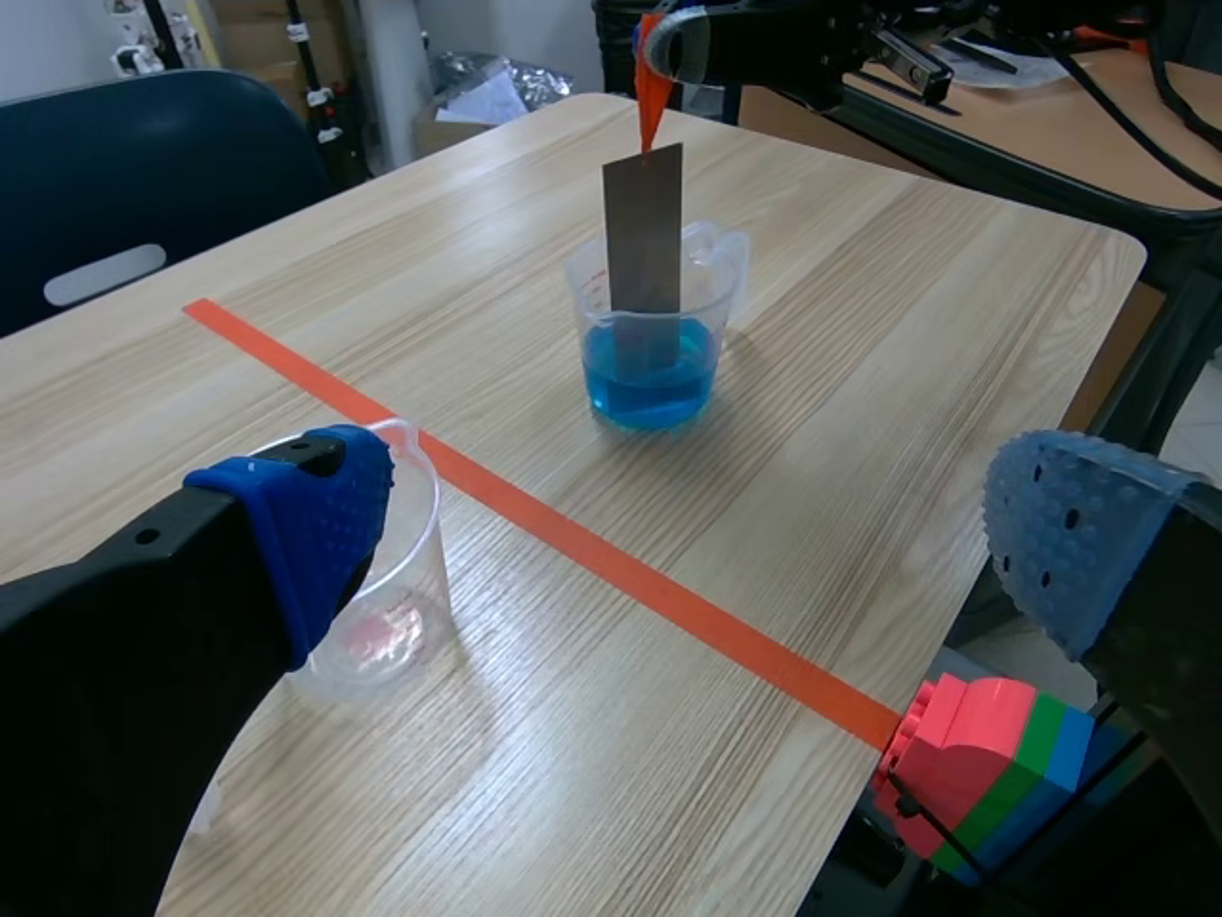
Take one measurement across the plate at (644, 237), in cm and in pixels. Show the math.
Actual span ~ 4.0 cm
Edge pixels: (606, 229), (680, 229)
Apparent span = 680 - 606 = 74 px
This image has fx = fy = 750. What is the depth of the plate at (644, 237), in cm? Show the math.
Distance from the camera = focal length * actual span / apparent span = 750 * 4.0 / 74 = 40.5 cm
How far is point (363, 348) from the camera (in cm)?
50.1
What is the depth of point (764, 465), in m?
0.422
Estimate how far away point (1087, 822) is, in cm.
23.6
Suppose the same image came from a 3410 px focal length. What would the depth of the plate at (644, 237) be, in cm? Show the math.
Distance from the camera = focal length * actual span / apparent span = 3410 * 4.0 / 74 = 184.3 cm
